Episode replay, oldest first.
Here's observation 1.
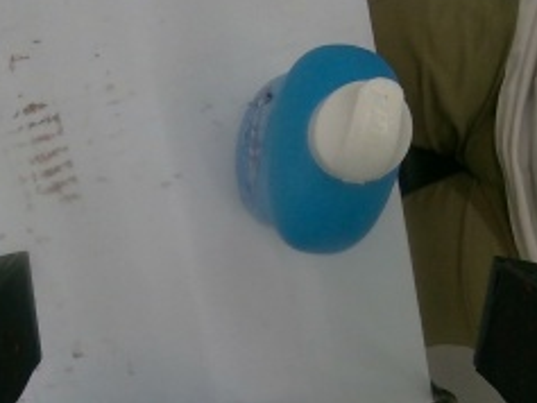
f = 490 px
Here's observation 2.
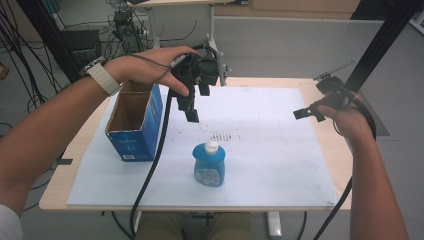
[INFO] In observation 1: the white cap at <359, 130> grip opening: 3cm
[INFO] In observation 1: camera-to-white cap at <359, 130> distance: 16cm
